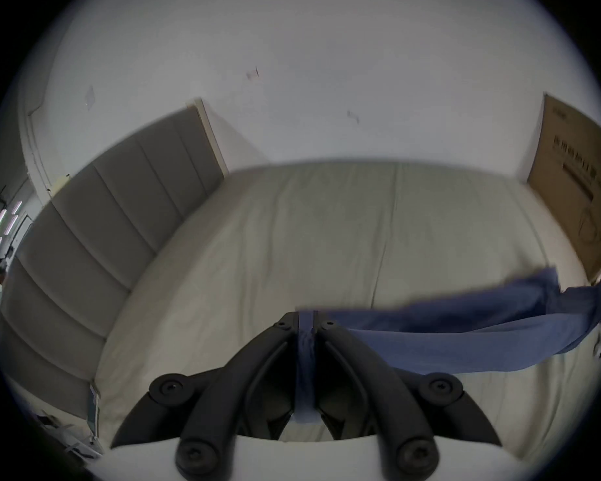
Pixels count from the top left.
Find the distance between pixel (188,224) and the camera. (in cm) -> About 54.1cm.
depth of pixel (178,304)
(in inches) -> Looks like 12.6in.
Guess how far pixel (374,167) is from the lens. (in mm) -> Around 565mm.
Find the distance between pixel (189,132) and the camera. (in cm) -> Its depth is about 54.0cm.
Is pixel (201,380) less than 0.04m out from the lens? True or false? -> False.
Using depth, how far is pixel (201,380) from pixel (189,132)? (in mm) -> It comes to 770mm.
